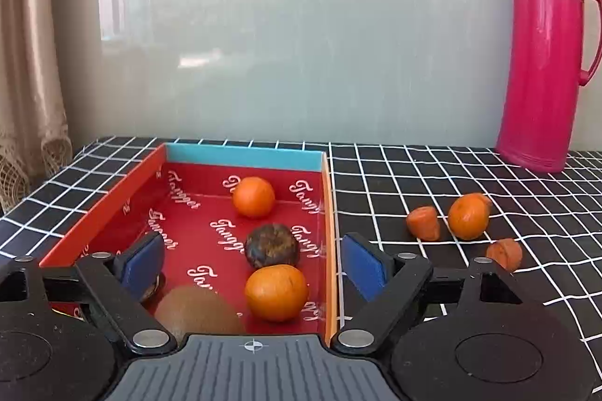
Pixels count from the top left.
Question: Do you think the kiwi seen at <184, 310> or the wrinkled fruit seen at <421, 222> is closer to the camera?
Answer: The kiwi.

Question: Is the width of the tangerine seen at <276, 291> above 51mm?
Answer: No.

Question: Quick one: depth of the tangerine seen at <276, 291>?
Answer: Approximately 190mm.

